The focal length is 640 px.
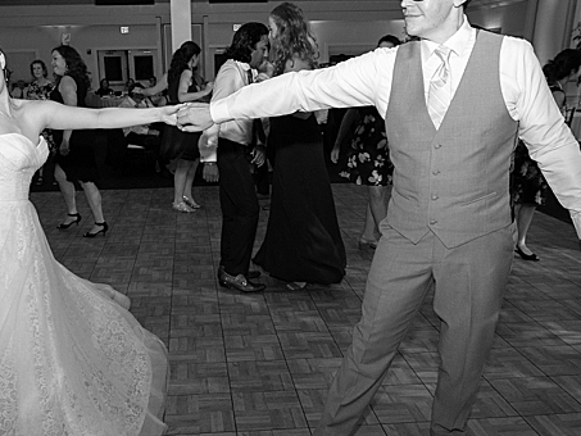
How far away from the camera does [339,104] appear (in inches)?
79.8

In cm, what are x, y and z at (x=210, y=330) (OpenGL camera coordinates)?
(-45, -63, -351)

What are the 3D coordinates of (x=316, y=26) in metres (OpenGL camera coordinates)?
(0.56, 4.72, -16.76)

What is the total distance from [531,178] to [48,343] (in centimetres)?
343

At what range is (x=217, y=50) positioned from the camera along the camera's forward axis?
1715 centimetres

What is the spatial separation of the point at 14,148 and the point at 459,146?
146cm

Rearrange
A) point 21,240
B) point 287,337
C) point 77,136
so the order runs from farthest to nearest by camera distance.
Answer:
point 77,136 > point 287,337 > point 21,240

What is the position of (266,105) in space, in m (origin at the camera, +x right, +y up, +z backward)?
(-0.09, 0.36, -2.12)

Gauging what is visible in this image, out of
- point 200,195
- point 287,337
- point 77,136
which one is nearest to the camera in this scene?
point 287,337

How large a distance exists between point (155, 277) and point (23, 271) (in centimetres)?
228

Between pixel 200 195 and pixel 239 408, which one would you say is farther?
pixel 200 195

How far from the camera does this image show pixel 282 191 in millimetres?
3959

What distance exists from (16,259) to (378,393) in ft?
5.43

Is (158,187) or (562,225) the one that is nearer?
(562,225)

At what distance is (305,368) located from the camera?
121 inches

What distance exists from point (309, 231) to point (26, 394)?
2.29m

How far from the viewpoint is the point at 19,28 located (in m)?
15.9

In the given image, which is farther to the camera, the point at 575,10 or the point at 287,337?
the point at 575,10

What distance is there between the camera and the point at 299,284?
13.9ft

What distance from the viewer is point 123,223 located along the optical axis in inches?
236

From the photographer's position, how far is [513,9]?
14725mm

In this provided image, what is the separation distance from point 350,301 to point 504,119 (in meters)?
2.36

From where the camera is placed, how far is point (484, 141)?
70.4 inches
